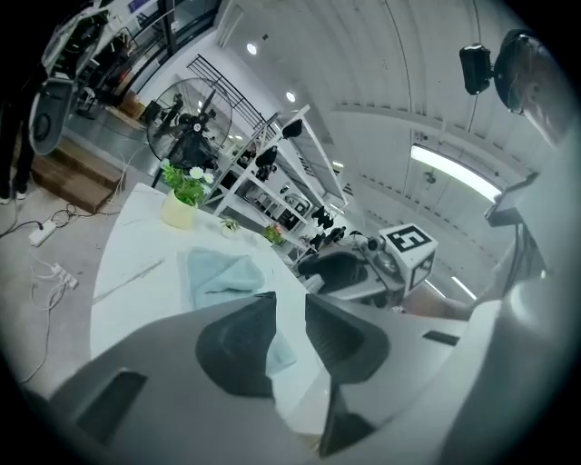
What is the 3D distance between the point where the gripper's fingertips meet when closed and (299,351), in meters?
0.292

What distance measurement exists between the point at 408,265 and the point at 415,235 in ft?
0.202

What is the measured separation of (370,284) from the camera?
15.5 centimetres

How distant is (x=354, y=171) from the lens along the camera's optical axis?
121.25 inches

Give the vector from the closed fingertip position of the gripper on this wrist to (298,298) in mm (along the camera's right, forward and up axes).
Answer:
(24, 400, -221)

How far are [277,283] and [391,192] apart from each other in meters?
3.462

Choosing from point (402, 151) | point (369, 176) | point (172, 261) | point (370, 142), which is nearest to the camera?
point (172, 261)

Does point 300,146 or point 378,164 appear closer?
point 300,146

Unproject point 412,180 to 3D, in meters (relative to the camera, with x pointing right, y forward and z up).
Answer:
(2.290, 1.971, 0.924)

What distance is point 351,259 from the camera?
20.7 centimetres

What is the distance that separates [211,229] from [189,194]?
181mm

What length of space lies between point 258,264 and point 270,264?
0.322ft

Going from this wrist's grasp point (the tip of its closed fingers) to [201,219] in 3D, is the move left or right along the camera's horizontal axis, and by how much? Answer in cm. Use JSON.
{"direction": "left", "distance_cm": 35.6}

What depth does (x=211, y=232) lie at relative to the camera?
46.1 cm

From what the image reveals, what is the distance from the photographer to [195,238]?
1.207ft

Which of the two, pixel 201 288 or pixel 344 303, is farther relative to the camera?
pixel 201 288

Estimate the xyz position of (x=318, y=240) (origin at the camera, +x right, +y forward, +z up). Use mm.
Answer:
(593, 2847, -224)

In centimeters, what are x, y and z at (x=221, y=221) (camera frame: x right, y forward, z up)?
(-32.7, 60.9, 4.0)

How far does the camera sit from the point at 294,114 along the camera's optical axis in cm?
129.3

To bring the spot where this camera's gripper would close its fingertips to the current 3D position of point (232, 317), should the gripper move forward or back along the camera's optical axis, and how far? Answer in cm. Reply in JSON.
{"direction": "back", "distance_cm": 4.1}

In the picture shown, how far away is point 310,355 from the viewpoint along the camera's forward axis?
0.903 ft

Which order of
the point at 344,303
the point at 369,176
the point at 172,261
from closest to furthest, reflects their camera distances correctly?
the point at 344,303 → the point at 172,261 → the point at 369,176

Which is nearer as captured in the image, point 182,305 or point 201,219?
point 182,305

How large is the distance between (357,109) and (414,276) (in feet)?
8.050

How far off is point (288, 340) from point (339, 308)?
302mm

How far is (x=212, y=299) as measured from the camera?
24.7cm

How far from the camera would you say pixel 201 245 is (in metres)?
0.367
